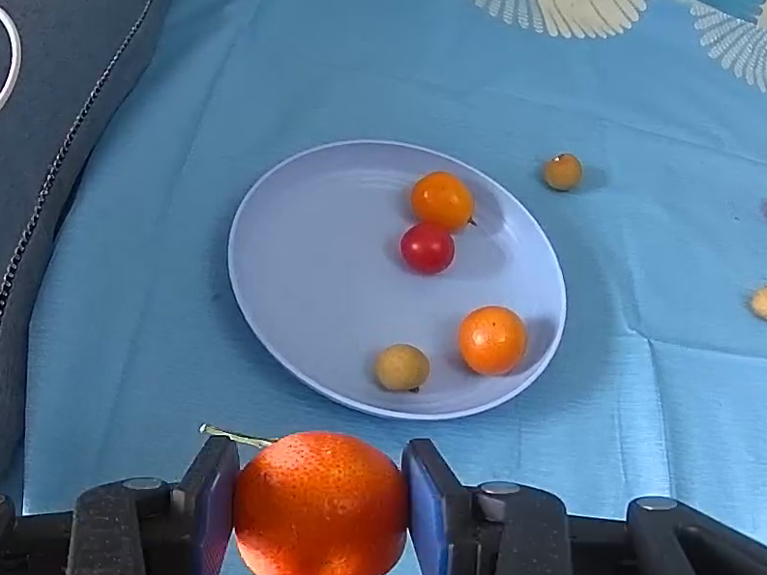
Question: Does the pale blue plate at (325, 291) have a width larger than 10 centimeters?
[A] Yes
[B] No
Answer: [A] Yes

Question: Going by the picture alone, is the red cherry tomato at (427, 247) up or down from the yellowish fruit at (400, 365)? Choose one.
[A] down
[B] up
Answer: [B] up

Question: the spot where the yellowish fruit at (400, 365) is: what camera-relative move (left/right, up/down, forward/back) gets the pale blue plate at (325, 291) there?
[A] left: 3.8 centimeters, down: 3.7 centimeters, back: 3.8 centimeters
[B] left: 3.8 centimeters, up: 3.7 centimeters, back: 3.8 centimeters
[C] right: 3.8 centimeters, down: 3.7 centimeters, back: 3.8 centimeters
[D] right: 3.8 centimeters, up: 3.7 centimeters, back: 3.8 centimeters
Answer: [C] right: 3.8 centimeters, down: 3.7 centimeters, back: 3.8 centimeters

